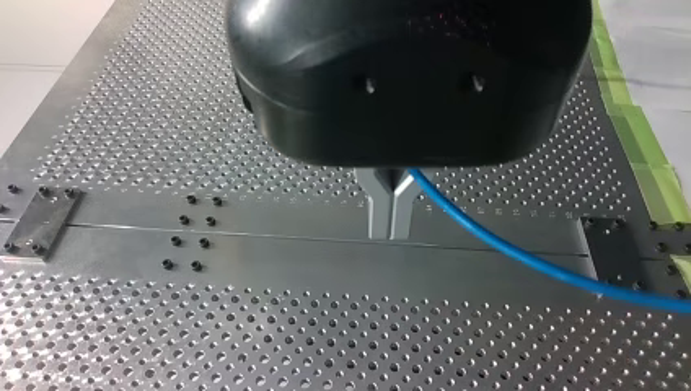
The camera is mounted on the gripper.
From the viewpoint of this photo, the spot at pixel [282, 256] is 53 cm away.
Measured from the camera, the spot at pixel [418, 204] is 58 cm away.
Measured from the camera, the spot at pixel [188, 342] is 47 cm away.
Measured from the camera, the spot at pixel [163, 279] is 51 cm away.
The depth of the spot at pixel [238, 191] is 59 cm.
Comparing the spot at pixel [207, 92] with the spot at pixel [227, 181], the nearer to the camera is the spot at pixel [227, 181].
